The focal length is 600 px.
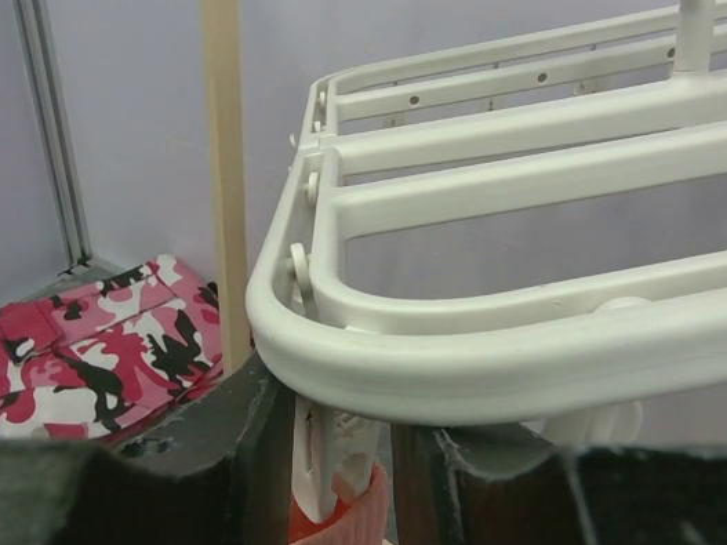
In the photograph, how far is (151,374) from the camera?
693mm

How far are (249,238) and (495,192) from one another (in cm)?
64.1

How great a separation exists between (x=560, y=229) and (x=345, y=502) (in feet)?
1.51

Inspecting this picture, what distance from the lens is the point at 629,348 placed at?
9.0 cm

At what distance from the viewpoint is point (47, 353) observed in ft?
2.31

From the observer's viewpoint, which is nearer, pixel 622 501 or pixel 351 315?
pixel 622 501

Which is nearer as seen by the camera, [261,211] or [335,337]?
[335,337]

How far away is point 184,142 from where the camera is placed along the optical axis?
2.527 feet

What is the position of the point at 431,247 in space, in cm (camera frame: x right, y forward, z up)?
(7.3, 65.1, 2.7)

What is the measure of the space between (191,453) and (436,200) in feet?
0.39

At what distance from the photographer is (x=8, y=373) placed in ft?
2.22

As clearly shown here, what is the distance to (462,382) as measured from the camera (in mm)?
90

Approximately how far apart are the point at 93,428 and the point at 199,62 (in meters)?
0.43

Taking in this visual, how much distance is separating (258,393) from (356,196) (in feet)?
0.28

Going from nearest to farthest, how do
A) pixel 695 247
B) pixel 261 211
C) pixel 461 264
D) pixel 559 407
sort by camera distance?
pixel 559 407, pixel 695 247, pixel 461 264, pixel 261 211

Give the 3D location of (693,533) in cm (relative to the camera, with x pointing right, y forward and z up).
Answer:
(1.7, 3.1, -1.4)

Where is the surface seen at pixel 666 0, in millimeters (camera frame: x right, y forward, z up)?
(233, 457, 209)

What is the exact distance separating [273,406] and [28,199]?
939 mm

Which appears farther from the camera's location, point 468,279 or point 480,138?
point 468,279

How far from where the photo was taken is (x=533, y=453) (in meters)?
0.07

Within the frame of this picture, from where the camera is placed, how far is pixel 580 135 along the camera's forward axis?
0.24 metres

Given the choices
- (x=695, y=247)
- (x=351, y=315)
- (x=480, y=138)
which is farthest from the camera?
(x=695, y=247)

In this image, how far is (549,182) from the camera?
6.72 inches
